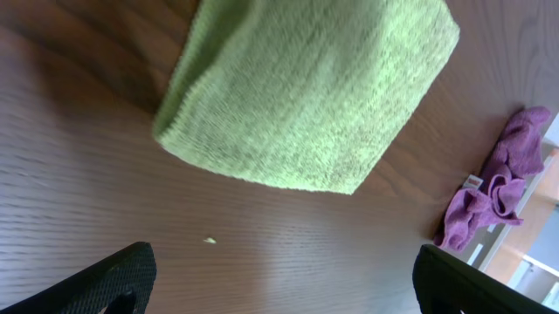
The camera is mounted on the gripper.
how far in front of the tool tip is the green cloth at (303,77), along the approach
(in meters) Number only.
0.068
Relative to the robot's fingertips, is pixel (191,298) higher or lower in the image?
lower
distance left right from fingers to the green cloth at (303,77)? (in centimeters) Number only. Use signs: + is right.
1.1
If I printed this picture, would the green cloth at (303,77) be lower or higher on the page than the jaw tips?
higher
